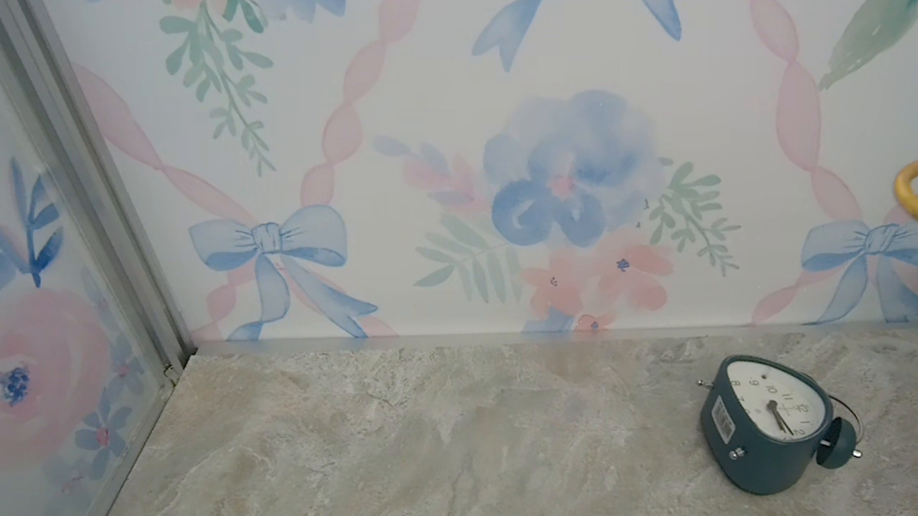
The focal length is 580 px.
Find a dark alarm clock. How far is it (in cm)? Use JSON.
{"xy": [770, 421], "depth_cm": 41.8}
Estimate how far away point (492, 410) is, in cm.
49.7
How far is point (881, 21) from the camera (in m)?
0.434
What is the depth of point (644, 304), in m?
0.580
